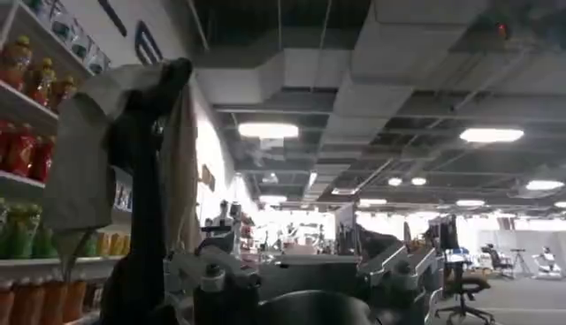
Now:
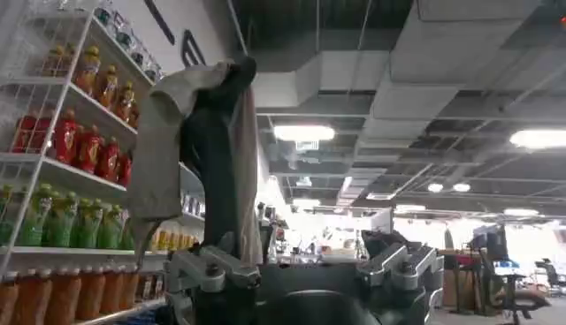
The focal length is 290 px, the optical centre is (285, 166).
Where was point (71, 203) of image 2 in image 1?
[1, 211]
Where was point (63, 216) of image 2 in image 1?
out of view
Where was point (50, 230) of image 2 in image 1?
out of view
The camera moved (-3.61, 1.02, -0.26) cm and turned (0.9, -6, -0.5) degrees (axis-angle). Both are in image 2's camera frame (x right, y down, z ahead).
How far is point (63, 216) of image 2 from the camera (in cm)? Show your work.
In image 1: out of view, so can't triangulate
Depth by eye ≈ 55.7 cm
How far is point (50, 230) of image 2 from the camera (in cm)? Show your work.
In image 1: out of view, so can't triangulate
Depth by eye ≈ 54.6 cm
